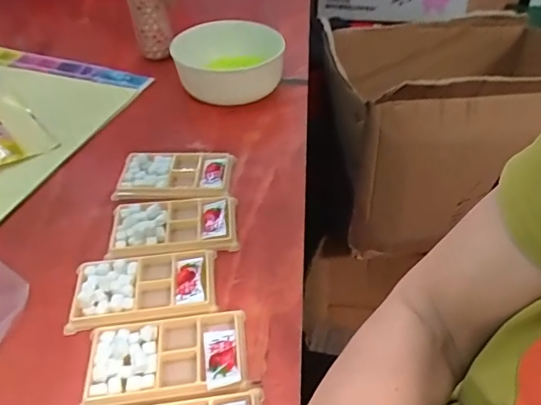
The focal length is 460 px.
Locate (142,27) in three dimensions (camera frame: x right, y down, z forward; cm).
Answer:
(-20.4, -28.0, 78.2)

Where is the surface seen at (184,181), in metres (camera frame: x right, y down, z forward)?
(-0.106, -0.025, 0.585)

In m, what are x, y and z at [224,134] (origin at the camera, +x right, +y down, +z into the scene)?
(-0.069, -0.102, 0.712)

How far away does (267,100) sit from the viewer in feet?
2.364

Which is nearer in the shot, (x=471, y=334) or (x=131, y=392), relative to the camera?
(x=471, y=334)

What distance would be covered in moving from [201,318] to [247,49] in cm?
53.2

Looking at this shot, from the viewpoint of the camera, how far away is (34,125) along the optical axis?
668mm

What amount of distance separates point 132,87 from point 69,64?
0.409 feet

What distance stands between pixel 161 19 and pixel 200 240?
18.44 inches

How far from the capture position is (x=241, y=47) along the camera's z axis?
2.623 feet

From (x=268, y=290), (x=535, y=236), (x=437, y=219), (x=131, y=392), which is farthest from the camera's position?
(x=437, y=219)

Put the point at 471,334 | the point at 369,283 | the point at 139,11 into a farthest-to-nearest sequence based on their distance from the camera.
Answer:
the point at 369,283
the point at 139,11
the point at 471,334

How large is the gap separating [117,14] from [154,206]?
527 millimetres

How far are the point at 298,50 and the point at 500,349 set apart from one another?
4.192ft

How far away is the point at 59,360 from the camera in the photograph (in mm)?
414

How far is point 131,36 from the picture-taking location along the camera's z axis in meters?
0.923

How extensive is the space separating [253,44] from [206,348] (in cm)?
56.6

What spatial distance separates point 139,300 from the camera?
1.460 ft

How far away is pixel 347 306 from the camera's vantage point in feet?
4.037

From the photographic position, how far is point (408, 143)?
77.6 centimetres

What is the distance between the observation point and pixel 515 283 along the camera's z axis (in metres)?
0.260

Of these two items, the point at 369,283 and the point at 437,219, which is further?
the point at 369,283

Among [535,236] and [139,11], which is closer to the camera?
[535,236]
